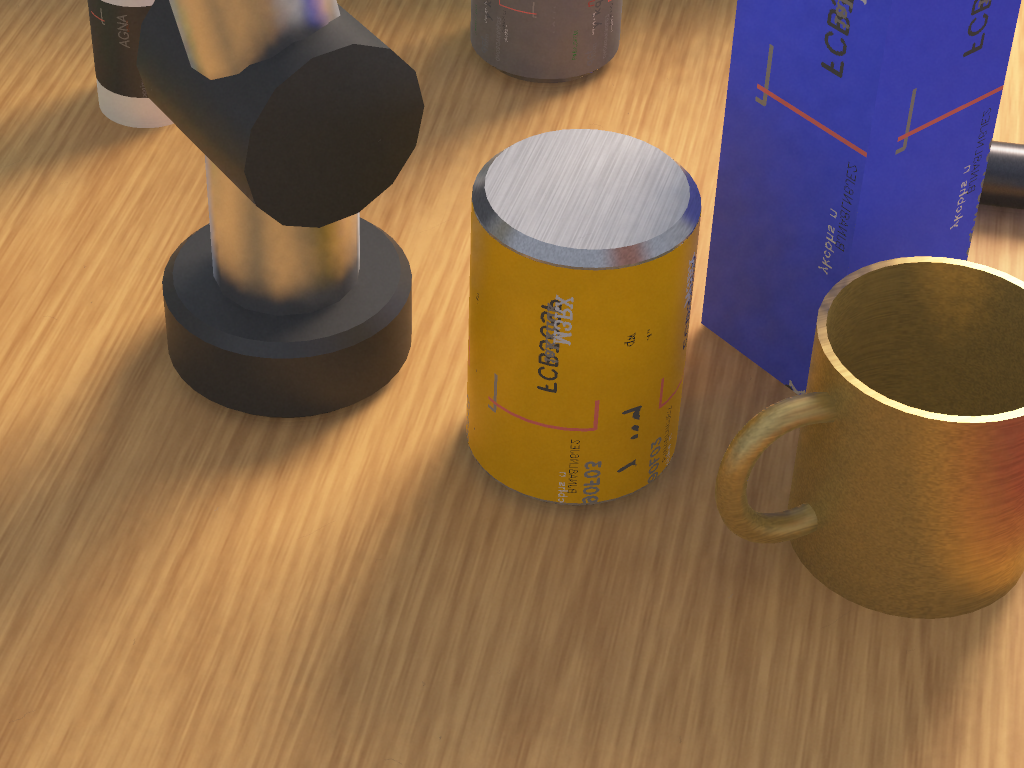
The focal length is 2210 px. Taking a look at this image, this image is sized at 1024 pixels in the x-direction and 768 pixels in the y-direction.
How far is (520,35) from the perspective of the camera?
93.4 cm

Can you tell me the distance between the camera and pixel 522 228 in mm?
691

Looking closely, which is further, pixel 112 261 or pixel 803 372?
pixel 112 261

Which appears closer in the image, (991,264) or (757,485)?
(757,485)

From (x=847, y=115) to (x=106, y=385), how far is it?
11.04 inches

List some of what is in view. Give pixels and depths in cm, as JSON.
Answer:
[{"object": "mug", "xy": [892, 465], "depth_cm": 68.2}]

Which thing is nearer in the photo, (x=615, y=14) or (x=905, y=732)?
(x=905, y=732)

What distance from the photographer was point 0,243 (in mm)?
857

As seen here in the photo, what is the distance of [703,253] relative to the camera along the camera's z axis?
2.841ft

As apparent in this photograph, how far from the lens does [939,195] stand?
76.5cm

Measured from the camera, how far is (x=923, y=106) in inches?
28.65

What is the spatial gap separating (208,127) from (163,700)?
0.605 ft

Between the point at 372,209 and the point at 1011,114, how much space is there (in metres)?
0.28

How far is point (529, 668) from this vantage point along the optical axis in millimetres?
699

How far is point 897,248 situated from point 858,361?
0.155ft

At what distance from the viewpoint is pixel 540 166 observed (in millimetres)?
717

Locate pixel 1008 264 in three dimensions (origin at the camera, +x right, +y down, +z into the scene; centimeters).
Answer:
(19.5, -4.7, 86.7)

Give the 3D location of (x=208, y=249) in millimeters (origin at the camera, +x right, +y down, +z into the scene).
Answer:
(-110, -49, 801)
